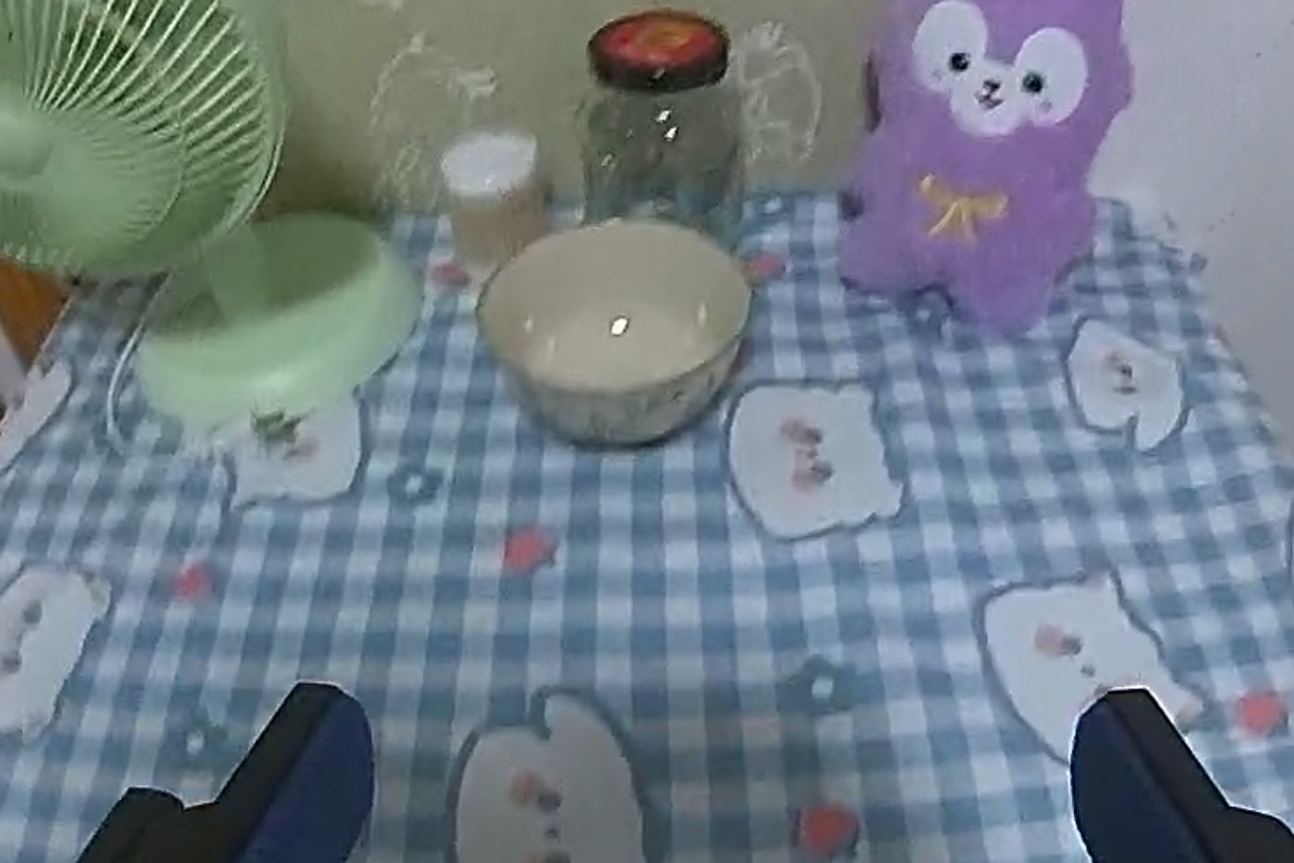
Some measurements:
- Cutting the photo along a vertical line between the jar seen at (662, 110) and the purple plush rabbit, which half, left or right, would the purple plush rabbit end up in?
= right
- Which side of the frame, left or right, would you cut away to lose the purple plush rabbit while keeping the jar?
= right
